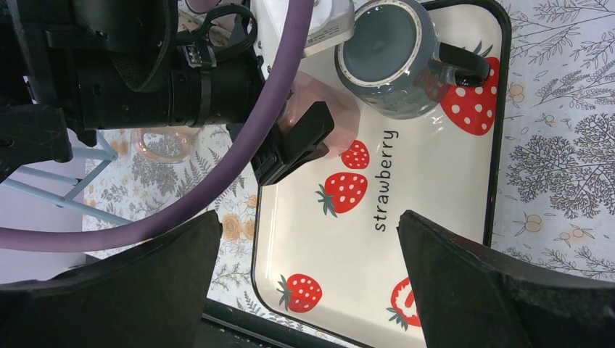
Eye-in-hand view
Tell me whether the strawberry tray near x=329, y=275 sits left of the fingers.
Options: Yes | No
No

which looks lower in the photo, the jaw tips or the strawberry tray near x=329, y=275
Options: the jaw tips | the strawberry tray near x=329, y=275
the strawberry tray near x=329, y=275

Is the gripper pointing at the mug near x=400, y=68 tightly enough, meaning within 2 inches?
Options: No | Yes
No

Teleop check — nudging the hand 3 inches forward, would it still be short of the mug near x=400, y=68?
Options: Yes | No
Yes

